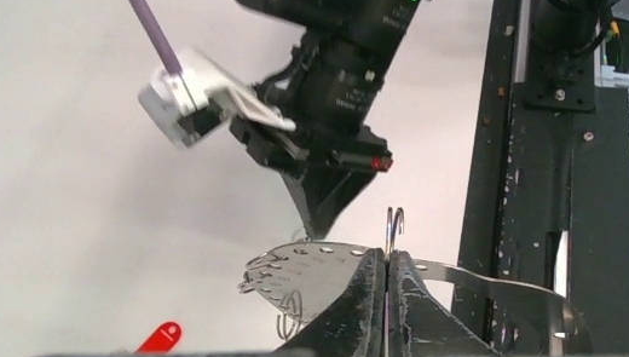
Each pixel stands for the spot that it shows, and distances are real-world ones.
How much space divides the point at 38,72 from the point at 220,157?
0.268 meters

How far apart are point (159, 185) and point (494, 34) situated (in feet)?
1.310

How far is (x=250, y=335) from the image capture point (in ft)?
1.460

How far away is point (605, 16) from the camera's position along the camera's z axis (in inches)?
20.72

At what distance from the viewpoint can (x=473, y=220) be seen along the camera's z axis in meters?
0.466

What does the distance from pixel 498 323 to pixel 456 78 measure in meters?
0.271

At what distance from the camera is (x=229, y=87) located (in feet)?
0.961

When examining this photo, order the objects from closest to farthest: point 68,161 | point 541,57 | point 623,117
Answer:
1. point 623,117
2. point 541,57
3. point 68,161

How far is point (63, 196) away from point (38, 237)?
0.046m

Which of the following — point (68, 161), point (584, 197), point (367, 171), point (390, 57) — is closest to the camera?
point (390, 57)

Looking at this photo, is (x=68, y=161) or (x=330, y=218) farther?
(x=68, y=161)

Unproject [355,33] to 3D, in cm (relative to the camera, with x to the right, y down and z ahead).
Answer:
(2.5, -8.4, 30.4)

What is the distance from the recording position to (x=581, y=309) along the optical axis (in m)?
0.396

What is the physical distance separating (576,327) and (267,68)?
0.416 m

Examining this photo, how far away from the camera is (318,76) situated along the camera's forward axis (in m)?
0.323

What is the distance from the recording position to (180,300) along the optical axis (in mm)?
474

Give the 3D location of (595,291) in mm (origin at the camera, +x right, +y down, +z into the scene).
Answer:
(235, 94, 402)

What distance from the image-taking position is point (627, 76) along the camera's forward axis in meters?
0.507

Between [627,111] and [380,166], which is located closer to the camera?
[380,166]

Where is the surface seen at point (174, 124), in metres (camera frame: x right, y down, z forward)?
(-0.070, -0.028, 0.283)

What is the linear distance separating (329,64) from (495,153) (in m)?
0.258

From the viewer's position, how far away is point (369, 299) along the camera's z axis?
103mm

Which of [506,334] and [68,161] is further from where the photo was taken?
[68,161]
